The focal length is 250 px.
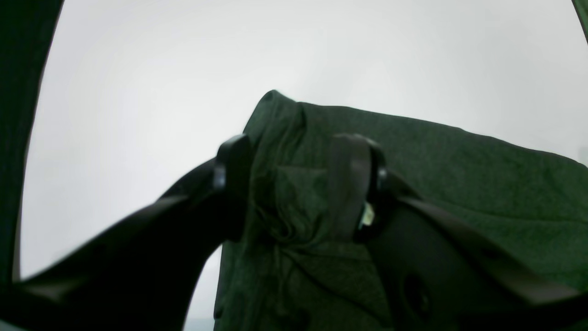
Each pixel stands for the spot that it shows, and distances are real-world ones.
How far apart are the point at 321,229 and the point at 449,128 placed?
14.1cm

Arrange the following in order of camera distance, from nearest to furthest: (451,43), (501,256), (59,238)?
(501,256) → (59,238) → (451,43)

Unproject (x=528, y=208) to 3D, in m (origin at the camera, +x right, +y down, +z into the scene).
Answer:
(0.198, 0.035, 0.212)

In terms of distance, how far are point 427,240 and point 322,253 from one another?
10.7 cm

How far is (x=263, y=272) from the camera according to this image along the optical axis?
0.164 m

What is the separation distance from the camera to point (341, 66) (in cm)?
19.9

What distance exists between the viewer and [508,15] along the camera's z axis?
0.236 m

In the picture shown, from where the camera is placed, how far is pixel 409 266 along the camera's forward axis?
0.075 metres

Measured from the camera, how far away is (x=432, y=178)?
20.4 centimetres

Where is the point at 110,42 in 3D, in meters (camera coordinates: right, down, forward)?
(-0.130, -0.087, 0.171)

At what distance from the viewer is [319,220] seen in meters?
0.164

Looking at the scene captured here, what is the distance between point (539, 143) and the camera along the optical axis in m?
0.229

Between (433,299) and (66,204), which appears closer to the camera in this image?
(433,299)

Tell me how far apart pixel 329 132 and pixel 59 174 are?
18.1 cm

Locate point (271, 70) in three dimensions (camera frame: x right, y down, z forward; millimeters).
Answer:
(-21, -74, 189)

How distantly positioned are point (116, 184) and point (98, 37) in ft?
0.336

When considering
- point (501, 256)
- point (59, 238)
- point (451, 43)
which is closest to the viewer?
point (501, 256)

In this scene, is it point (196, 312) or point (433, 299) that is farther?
point (196, 312)

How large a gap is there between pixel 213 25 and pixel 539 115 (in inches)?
11.82

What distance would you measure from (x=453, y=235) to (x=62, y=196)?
0.212 metres

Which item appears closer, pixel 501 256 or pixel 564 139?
pixel 501 256

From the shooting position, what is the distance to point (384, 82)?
20.5 centimetres

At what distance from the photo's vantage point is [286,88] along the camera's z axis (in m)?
0.190
